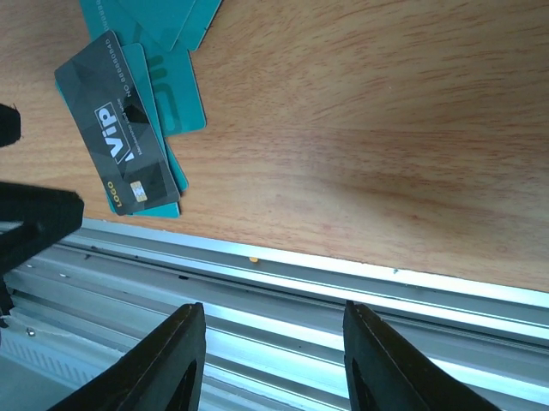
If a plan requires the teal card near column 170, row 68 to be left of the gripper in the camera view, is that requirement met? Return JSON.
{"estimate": "yes"}
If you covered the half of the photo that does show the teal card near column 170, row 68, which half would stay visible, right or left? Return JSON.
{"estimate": "right"}
